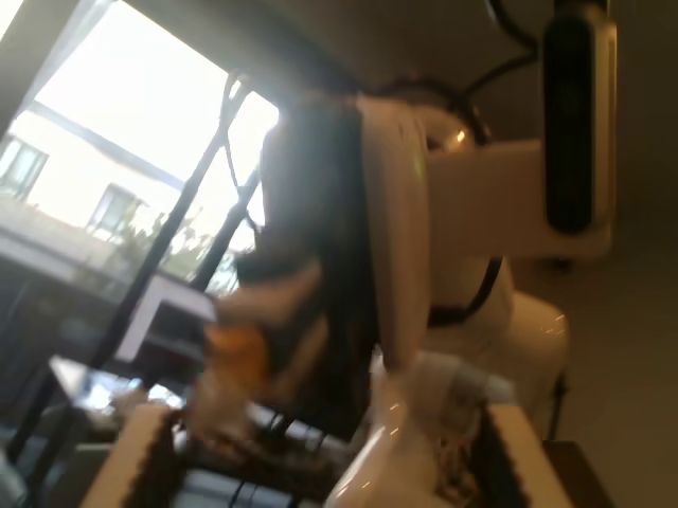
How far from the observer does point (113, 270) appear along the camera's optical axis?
328.5cm

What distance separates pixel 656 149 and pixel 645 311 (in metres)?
0.801

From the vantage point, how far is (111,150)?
130.19 inches

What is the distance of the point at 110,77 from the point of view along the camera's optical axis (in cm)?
325.5

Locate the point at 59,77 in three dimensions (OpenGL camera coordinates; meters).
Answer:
(-1.350, 0.871, -3.137)

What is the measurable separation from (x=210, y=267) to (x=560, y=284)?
1.878 m

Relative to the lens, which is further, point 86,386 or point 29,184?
point 29,184

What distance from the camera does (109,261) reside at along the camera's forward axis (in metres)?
3.283

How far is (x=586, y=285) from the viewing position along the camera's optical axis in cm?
316.0

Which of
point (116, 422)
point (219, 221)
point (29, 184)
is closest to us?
point (116, 422)

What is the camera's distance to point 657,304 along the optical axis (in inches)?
113.65

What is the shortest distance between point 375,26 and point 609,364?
179.6 cm

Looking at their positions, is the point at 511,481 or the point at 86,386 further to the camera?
the point at 86,386

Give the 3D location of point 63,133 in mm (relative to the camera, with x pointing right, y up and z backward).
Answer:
(-1352, 610, -3178)

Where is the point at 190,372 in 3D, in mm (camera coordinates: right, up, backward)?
(-502, -379, -2166)

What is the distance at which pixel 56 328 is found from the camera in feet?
9.882

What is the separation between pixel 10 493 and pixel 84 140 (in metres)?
2.083

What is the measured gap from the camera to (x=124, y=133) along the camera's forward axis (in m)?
3.331

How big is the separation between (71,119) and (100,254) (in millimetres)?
676

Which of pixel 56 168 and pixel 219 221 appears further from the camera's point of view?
pixel 219 221

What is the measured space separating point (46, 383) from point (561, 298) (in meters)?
2.359

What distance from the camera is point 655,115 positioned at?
7.590ft

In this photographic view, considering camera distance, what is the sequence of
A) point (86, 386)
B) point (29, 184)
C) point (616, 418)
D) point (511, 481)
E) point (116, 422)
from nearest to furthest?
point (511, 481) < point (116, 422) < point (86, 386) < point (616, 418) < point (29, 184)
